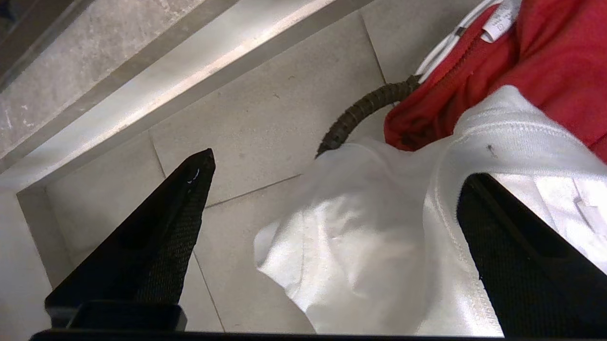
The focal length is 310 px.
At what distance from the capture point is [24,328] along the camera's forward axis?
92.0 cm

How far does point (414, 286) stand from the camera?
0.529 ft

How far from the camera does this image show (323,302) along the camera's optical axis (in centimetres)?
19.7

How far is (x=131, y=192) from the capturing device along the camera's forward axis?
847 millimetres

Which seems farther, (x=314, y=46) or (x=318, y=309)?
(x=314, y=46)

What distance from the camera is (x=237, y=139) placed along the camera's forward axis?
0.693 meters

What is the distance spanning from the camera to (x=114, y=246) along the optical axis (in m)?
0.079

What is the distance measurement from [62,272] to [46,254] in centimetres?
7.5

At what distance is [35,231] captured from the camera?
1.008 m

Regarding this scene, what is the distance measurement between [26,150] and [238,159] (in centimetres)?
38.2

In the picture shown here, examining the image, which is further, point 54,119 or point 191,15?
point 54,119

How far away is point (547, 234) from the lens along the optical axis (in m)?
0.084

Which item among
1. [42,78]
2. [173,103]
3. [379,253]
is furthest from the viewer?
[173,103]

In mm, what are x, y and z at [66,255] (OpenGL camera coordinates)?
(-788, -284, -1031)

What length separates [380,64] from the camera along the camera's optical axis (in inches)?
21.53

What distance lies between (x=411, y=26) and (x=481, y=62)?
1.198 feet

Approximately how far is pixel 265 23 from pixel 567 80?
43.3 centimetres

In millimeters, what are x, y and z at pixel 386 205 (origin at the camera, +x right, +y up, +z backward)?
(45, -19, -173)

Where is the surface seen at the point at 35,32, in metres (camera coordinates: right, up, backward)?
(-0.363, 0.186, -0.425)

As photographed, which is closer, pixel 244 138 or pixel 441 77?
pixel 441 77

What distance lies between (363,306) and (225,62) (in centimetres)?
51.2

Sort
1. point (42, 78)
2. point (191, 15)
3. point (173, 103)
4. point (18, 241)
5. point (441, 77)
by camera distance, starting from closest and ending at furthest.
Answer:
point (441, 77) < point (191, 15) < point (42, 78) < point (173, 103) < point (18, 241)

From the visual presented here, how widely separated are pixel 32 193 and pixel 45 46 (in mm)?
776
